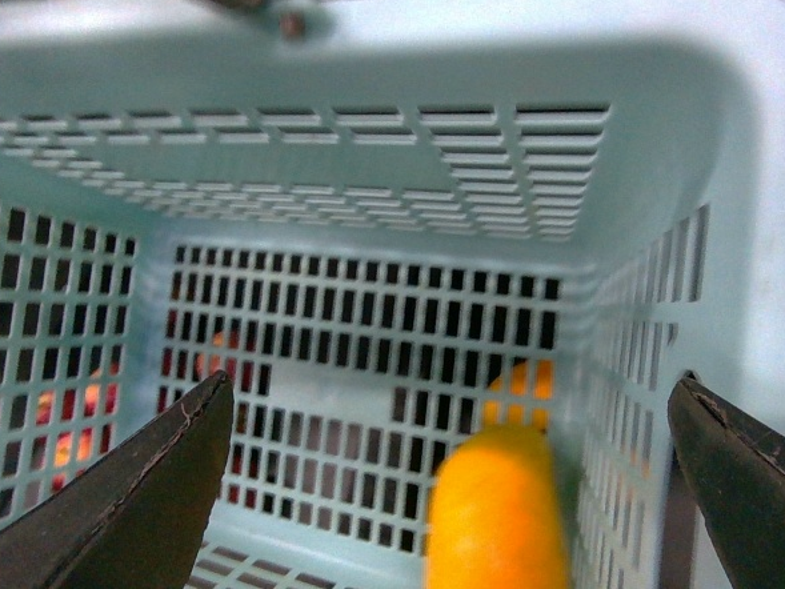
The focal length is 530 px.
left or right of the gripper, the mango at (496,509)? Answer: Right.
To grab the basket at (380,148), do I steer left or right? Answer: Left.
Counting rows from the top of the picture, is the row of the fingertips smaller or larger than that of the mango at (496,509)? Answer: Smaller.
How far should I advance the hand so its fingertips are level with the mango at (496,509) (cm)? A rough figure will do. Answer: Approximately 8cm.
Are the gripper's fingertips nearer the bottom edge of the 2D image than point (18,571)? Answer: No.
